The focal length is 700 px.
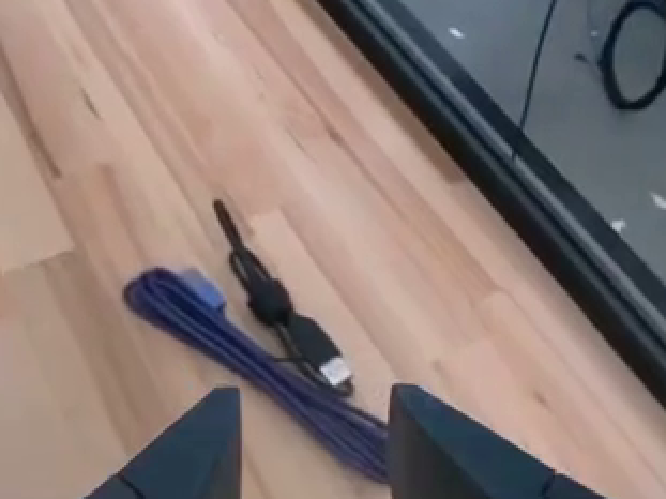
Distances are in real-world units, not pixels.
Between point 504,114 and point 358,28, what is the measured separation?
1.442 m

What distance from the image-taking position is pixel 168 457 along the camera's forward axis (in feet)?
0.246

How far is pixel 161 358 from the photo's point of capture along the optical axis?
1.124 feet

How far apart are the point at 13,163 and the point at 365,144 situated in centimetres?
22.0

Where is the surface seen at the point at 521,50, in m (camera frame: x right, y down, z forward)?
(0.525, -0.560, 2.080)

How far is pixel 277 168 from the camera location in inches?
17.19

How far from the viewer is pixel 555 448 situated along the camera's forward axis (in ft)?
1.217

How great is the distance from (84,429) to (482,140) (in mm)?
307

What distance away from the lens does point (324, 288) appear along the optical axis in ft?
1.289

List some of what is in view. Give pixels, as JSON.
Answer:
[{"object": "blue cable", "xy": [251, 360]}, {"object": "black USB cable", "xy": [281, 313]}]

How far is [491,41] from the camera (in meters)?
2.068

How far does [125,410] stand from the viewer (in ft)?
1.056

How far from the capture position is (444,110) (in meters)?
0.482

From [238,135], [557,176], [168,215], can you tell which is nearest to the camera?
[168,215]

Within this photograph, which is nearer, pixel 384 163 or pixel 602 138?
pixel 384 163

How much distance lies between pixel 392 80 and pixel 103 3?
0.212 meters

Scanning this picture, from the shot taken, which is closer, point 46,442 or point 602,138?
point 46,442

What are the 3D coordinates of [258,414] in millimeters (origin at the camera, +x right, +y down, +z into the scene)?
(-38, 82, 338)
